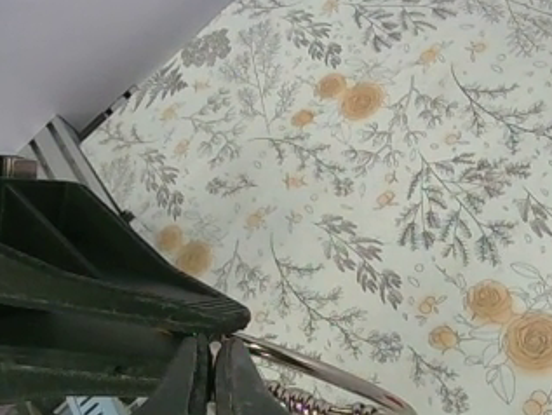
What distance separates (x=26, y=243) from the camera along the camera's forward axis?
17.8 centimetres

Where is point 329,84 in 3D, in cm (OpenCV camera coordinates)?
(4.7, -11.0, 63.5)

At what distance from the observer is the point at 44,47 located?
0.764 metres

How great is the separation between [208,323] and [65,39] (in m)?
0.691

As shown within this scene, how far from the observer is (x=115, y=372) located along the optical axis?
0.501 feet

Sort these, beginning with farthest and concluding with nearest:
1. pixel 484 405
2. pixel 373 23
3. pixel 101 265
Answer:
pixel 373 23 → pixel 484 405 → pixel 101 265

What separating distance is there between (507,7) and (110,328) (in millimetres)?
512

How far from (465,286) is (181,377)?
0.390 metres

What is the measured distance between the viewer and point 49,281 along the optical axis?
0.149 meters

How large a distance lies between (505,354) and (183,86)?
1.448ft

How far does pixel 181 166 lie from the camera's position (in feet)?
2.187

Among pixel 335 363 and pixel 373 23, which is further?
pixel 373 23

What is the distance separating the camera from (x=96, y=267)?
0.176 m

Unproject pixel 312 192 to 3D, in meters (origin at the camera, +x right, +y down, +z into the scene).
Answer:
(0.029, -0.011, 0.577)

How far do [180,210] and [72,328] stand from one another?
1.548ft

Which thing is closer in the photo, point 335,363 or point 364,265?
point 335,363

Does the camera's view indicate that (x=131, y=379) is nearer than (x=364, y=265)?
Yes

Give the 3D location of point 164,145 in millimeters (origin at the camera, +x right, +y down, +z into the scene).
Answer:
(-114, -62, 695)

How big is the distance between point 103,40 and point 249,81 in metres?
0.217

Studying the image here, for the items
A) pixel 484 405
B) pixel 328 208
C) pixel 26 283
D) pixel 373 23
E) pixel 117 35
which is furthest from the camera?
pixel 117 35

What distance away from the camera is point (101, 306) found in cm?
15.1

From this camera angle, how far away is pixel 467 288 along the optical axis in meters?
0.473

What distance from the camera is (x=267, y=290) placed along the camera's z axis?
54.7 cm
